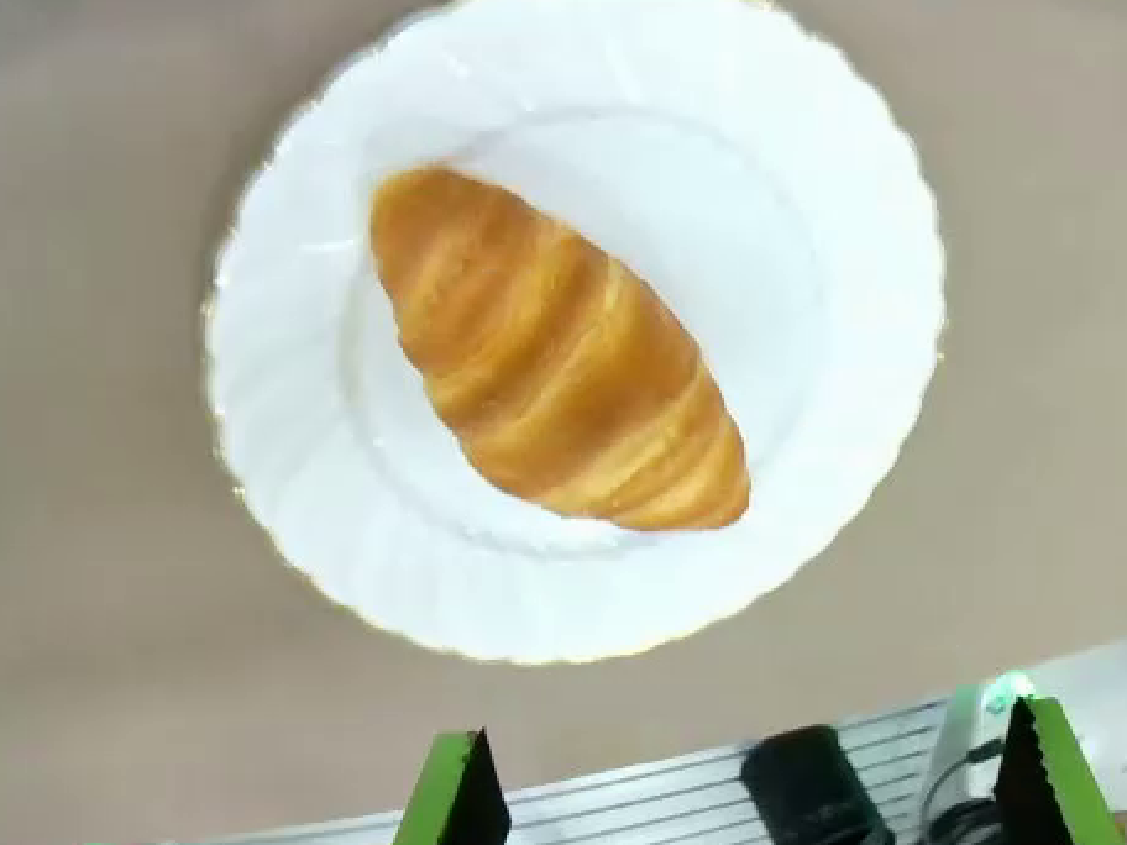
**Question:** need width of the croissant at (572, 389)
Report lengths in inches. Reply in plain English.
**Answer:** The width of the croissant at (572, 389) is 2.5 in.

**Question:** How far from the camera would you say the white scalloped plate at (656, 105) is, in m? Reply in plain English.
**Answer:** In camera coordinates, the white scalloped plate at (656, 105) has a depth of 0.221 m.

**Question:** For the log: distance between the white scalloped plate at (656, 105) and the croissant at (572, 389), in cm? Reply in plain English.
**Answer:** The actual distance between the white scalloped plate at (656, 105) and the croissant at (572, 389) is close to 7.9 cm.

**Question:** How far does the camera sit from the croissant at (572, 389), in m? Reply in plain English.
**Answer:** Seen from the camera, the croissant at (572, 389) lies at a depth of 0.219 m.

